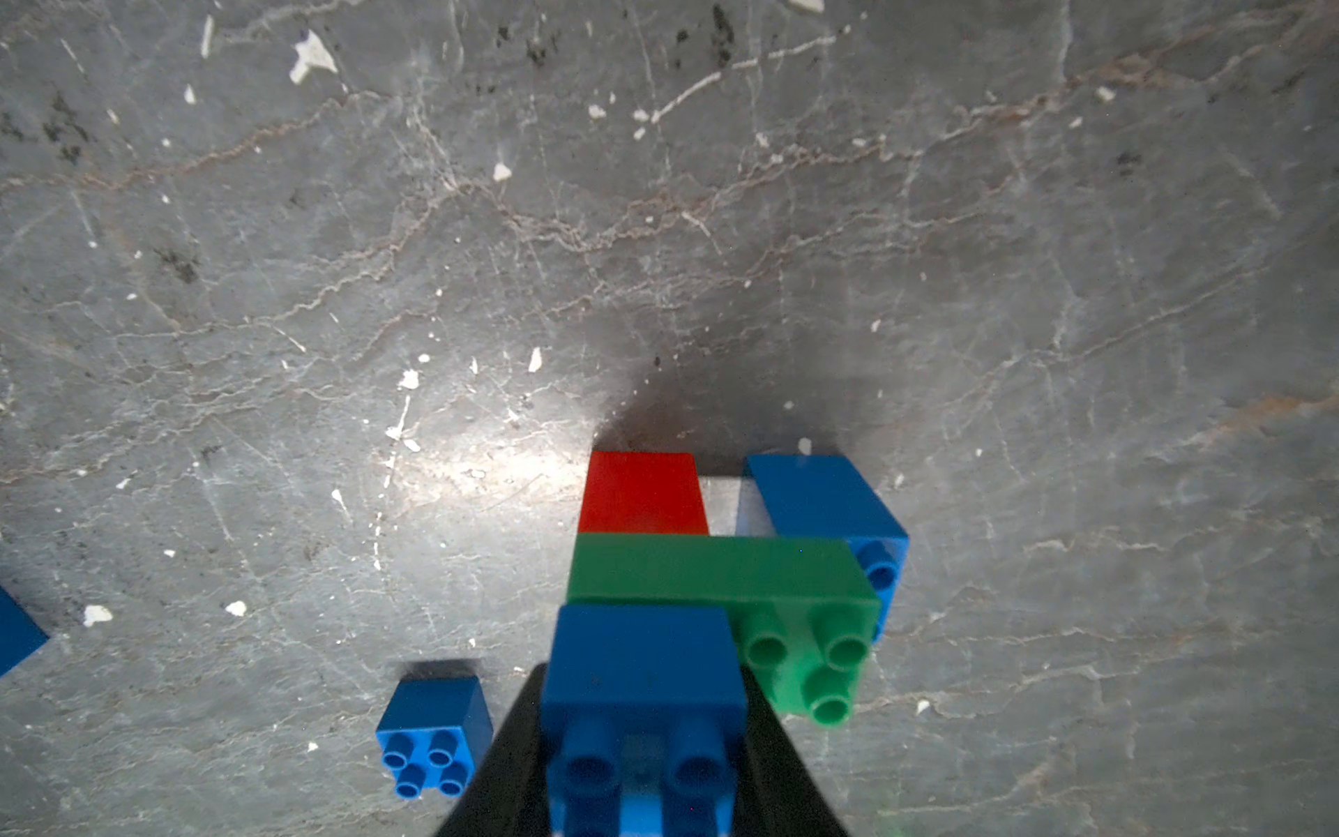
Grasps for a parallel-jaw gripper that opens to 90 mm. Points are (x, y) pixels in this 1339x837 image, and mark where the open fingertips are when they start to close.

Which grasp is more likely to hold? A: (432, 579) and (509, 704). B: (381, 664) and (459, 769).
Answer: B

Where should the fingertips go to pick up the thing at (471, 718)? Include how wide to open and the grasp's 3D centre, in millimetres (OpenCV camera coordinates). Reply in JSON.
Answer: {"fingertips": [[419, 654], [463, 777]], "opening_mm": 67, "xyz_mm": [-79, 110, 184]}

